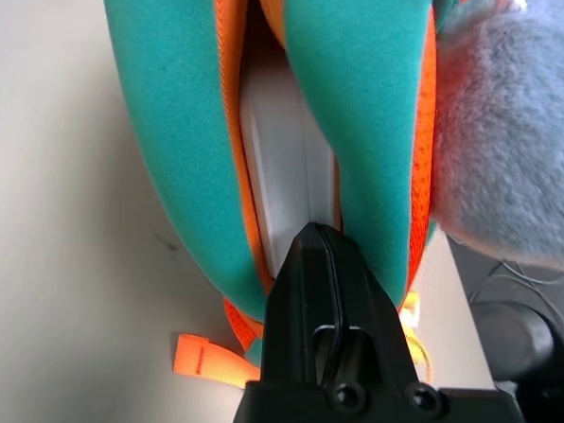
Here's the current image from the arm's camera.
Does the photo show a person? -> No
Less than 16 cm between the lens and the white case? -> Yes
